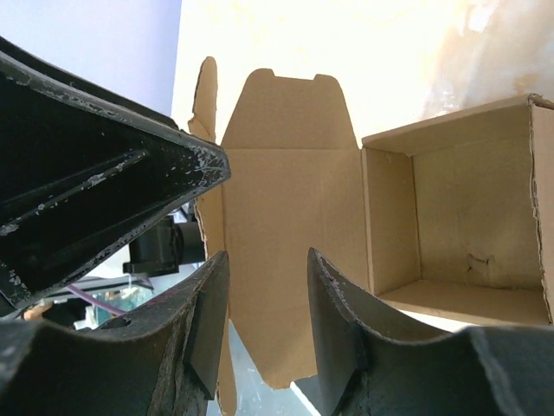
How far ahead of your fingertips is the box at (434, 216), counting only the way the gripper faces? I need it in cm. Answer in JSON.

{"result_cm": 8}

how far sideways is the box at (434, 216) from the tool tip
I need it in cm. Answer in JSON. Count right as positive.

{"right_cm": 12}

